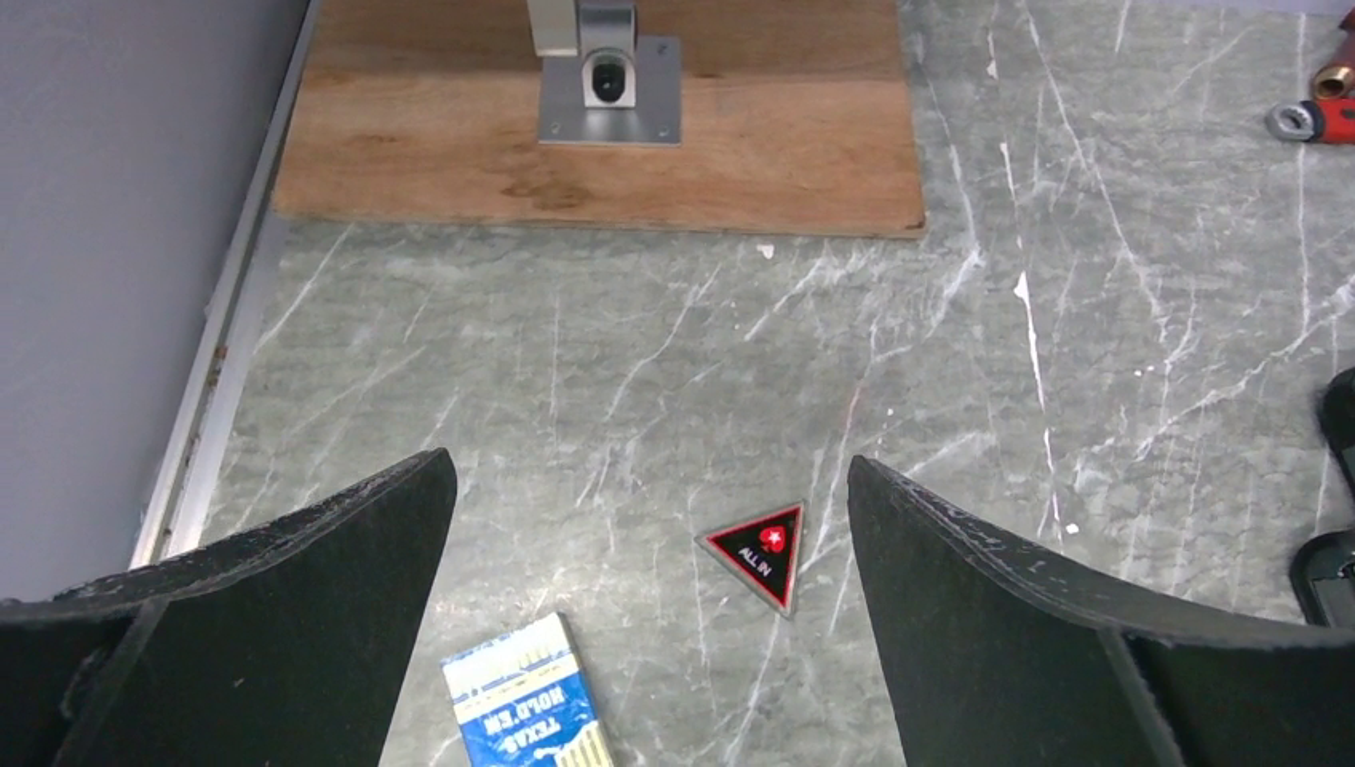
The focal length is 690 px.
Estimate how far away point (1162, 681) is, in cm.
5.4
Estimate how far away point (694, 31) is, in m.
0.521
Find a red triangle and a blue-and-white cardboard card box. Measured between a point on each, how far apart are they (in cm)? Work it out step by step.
Red triangle: at (754, 547), depth ≈ 39.6 cm
Blue-and-white cardboard card box: at (529, 723), depth ≈ 34.7 cm
Difference in the image plane ≈ 14.3 cm
Depth difference = 39.6 - 34.7 = 4.9 cm
Total distance = √(difference in the image plane² + depth difference²) = √(14.3² + 4.9²) = 15.1 cm
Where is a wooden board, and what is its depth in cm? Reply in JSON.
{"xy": [411, 143], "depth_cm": 47.4}
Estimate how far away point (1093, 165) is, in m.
0.511
